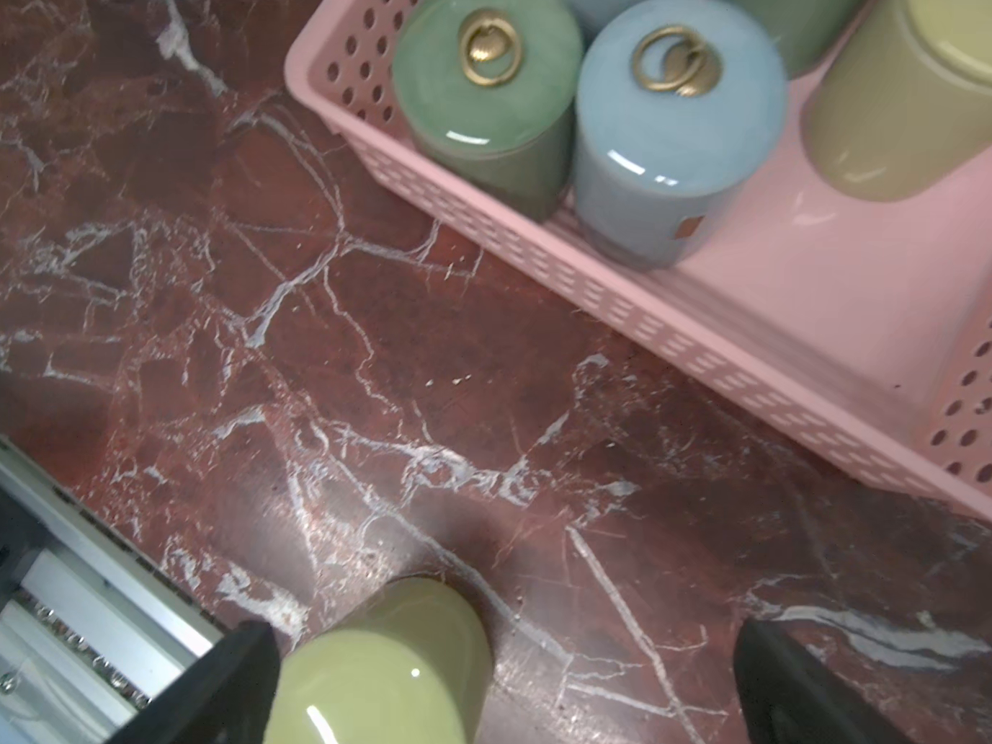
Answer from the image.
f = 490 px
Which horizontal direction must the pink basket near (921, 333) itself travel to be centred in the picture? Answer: Left
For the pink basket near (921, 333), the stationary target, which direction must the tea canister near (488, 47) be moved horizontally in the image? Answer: Right
